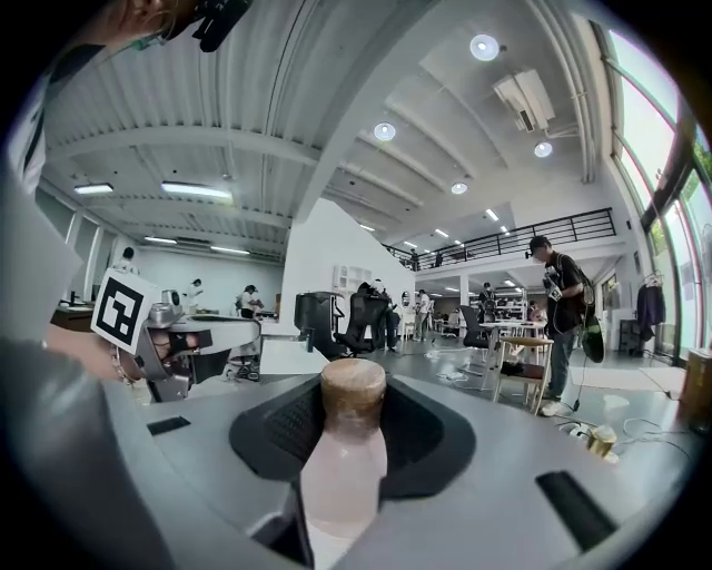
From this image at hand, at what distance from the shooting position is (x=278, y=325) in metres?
2.363

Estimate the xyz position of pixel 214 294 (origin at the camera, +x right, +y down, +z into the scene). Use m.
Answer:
(-4.295, 0.233, 4.132)

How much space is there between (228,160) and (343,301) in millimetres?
2779

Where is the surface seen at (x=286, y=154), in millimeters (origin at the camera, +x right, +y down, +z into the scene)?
(-759, -1424, 1443)

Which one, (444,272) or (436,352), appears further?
(444,272)

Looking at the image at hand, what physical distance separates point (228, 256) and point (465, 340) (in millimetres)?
6187

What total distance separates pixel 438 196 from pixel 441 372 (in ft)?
24.021

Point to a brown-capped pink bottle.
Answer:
[339, 469]

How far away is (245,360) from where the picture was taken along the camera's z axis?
2339 millimetres

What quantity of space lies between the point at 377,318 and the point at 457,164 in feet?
21.361

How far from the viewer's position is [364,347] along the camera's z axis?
6.330 feet

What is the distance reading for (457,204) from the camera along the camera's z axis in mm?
5821

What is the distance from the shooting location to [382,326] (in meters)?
2.143

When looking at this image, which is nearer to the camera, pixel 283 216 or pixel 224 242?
pixel 283 216

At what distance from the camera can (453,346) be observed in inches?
160.35

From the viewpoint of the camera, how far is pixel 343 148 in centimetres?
135.9

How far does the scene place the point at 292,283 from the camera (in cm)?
281.5
